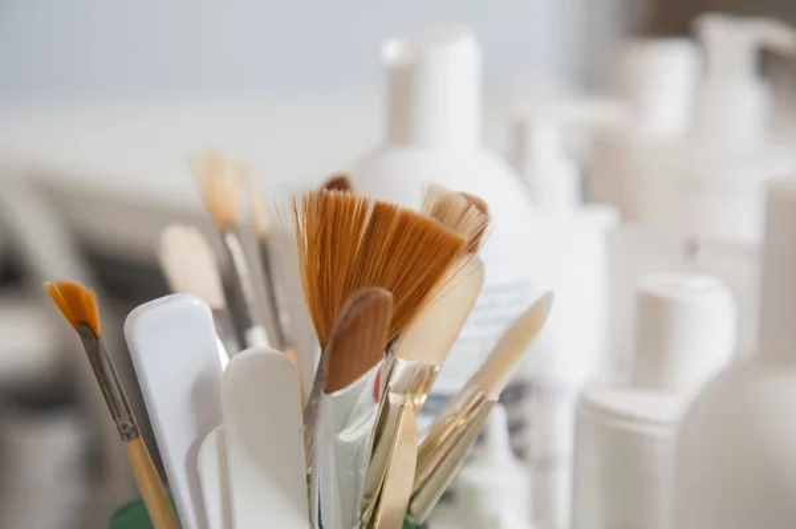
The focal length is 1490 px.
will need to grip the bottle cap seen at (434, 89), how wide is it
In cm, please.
The bottle cap seen at (434, 89) is approximately 3.6 cm in width.
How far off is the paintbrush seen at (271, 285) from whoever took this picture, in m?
The distance from the camera to the paintbrush seen at (271, 285) is 0.536 m.
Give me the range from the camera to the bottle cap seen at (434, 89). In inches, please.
The range from the camera to the bottle cap seen at (434, 89) is 22.7 in.
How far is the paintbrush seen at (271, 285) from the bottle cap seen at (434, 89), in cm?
The 3D distance between the paintbrush seen at (271, 285) and the bottle cap seen at (434, 89) comes to 10.4 cm.
